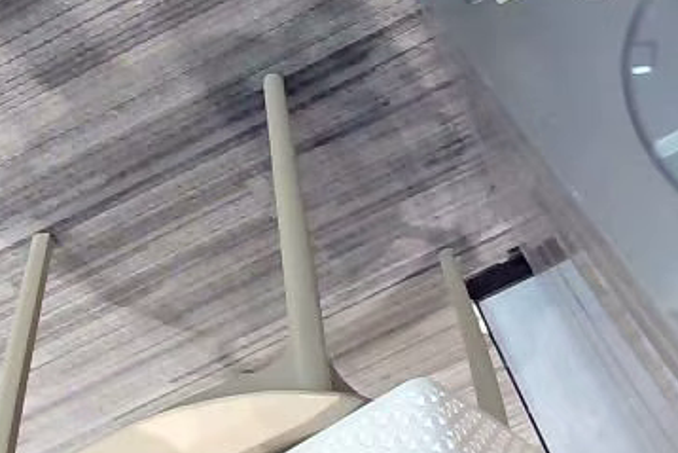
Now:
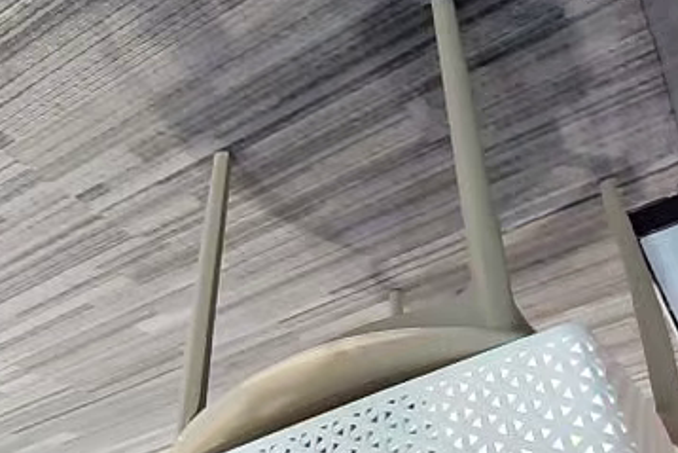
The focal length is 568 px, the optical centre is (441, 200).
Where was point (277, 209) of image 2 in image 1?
[107, 293]
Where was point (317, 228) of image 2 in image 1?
[154, 311]
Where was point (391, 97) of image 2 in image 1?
[228, 175]
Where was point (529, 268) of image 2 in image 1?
[381, 338]
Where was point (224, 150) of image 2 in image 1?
[44, 232]
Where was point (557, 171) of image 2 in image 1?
[399, 242]
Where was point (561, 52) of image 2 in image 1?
[391, 134]
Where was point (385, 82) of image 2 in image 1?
[222, 161]
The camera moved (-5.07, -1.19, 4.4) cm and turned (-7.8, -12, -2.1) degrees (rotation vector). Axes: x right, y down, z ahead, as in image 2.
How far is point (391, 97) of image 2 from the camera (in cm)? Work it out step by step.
In image 1: (228, 175)
Lens distortion: small
Corrected for the turn = (228, 175) rotated by (7.8, 12, 2.1) degrees = (356, 94)
Shift in x = 356 - 391 = -35 px
Pixels from centre = 356 - 441 = -85 px
Depth = (focal length × move right - pixels from centre × move ahead) / shift = (568 × (-5.07) - (-85) × 4.4) / (-35) = (-2879.76 - (-374)) / (-35) = -2505.76 / (-35) = 71.6 cm
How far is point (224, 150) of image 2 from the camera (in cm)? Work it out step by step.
In image 1: (44, 232)
Lens distortion: small
Corrected for the turn = (44, 232) rotated by (7.8, 12, 2.1) degrees = (200, 144)
Shift in x = 200 - 224 = -24 px
Pixels from centre = 200 - 441 = -241 px
Depth = (focal length × move right - pixels from centre × move ahead) / shift = (568 × (-5.07) - (-241) × 4.4) / (-24) = (-2879.76 - (-1060.4)) / (-24) = -1819.36 / (-24) = 75.8 cm
